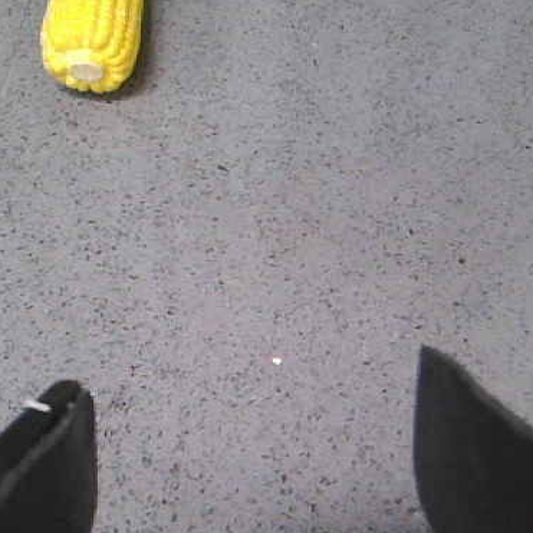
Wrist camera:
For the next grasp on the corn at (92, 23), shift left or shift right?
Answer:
left
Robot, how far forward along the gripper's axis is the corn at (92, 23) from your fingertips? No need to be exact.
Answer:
11 in
